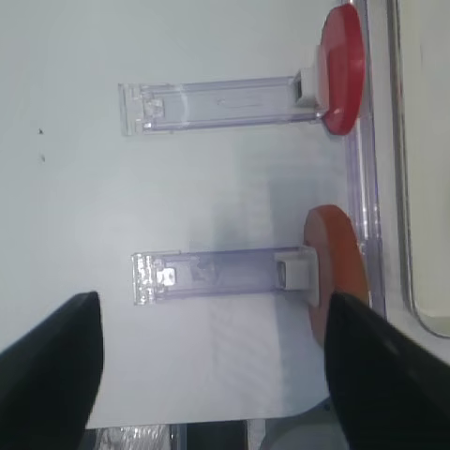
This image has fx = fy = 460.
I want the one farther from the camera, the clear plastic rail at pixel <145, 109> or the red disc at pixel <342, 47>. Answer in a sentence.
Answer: The clear plastic rail is more distant.
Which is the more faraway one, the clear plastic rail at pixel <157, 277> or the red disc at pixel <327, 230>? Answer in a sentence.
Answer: The clear plastic rail is further away.
